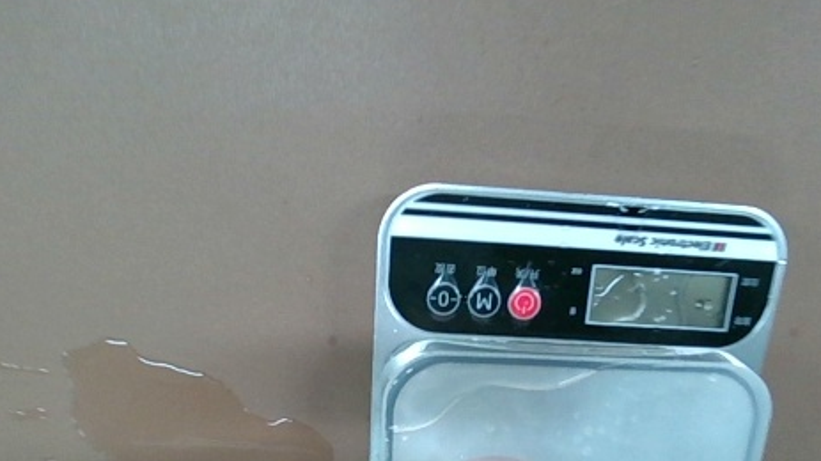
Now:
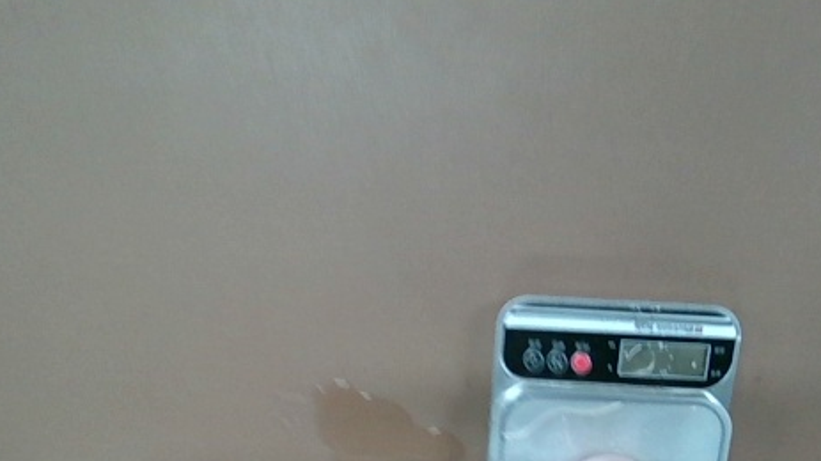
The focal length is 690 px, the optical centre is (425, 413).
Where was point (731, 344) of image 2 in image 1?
[769, 272]
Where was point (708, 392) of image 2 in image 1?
[729, 353]
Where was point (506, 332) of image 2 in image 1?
[396, 250]
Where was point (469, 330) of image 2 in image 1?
[332, 248]
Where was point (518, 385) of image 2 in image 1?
[418, 343]
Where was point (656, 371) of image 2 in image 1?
[649, 319]
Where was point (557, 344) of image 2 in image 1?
[485, 273]
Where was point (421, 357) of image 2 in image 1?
[249, 295]
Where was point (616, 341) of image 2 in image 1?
[584, 267]
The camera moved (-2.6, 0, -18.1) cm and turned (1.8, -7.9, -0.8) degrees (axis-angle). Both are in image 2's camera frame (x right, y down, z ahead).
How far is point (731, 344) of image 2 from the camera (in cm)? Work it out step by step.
In image 1: (769, 272)
Lens distortion: small
Corrected for the turn = (769, 272) rotated by (-1.8, 7.9, 0.8) degrees = (897, 289)
Parallax in x = 897 − 731 = 166 px
Pixels from centre = 897 − 425 = 472 px
Depth = (focal length × move right − pixels from centre × move ahead) / parallax = (690 × (-2.6) − 472 × (-18.1)) / 166 = (-1794 − (-8543.2)) / 166 = 6749.2 / 166 = 40.7 cm
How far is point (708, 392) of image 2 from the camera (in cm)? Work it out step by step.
In image 1: (729, 353)
Lens distortion: small
Corrected for the turn = (729, 353) rotated by (-1.8, 7.9, 0.8) degrees = (851, 376)
Parallax in x = 851 − 708 = 143 px
Pixels from centre = 851 − 425 = 426 px
Depth = (focal length × move right − pixels from centre × move ahead) / parallax = (690 × (-2.6) − 426 × (-18.1)) / 143 = (-1794 − (-7710.6)) / 143 = 5916.6 / 143 = 41.4 cm
